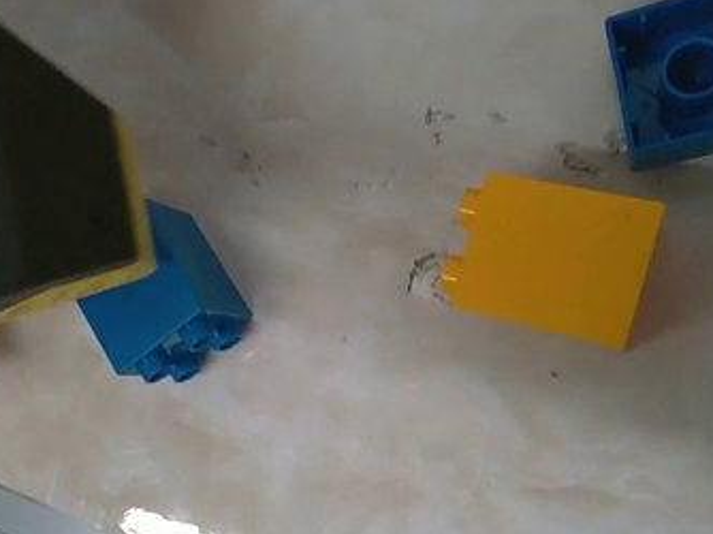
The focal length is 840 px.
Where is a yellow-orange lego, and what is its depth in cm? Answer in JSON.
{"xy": [553, 259], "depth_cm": 18.2}
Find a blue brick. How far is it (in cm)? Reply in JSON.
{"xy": [701, 73], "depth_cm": 18.4}
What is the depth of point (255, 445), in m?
0.25
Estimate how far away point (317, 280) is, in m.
0.24
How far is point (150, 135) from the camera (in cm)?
26.0
